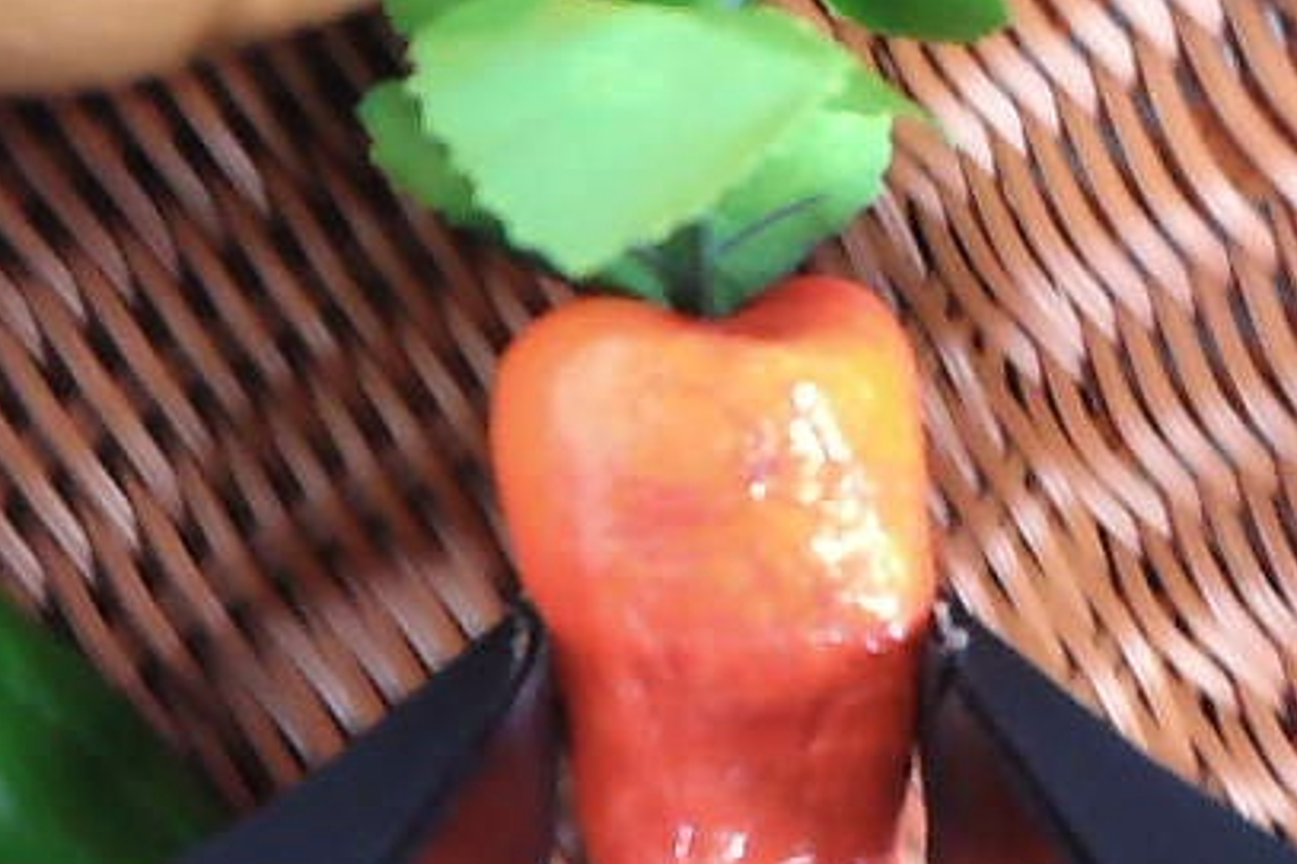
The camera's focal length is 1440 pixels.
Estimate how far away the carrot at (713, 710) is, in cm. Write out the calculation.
Actual size ≈ 2.8 cm
Edges: (571, 725), (916, 690)
Size in pixels = √((916 - 571)² + (725 - 690)²) = 347 px
Depth = focal length × actual size / size in pixels = 1440 × 2.8 / 347 = 11.6 cm
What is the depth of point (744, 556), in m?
0.11
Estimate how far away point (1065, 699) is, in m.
0.11
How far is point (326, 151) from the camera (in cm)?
15.6
